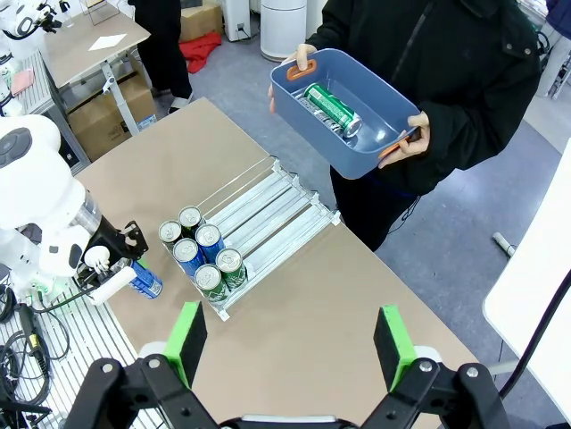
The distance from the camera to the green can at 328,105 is 65.0 centimeters.
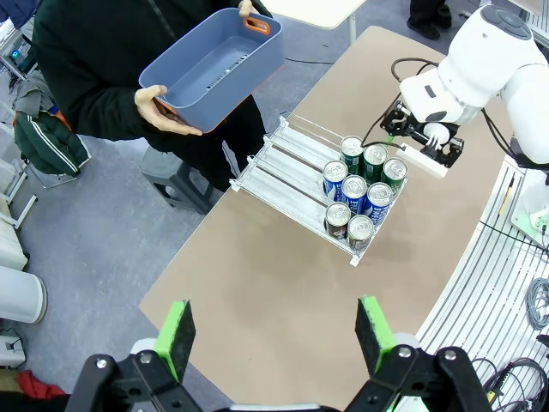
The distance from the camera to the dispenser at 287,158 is 81.2 centimeters.
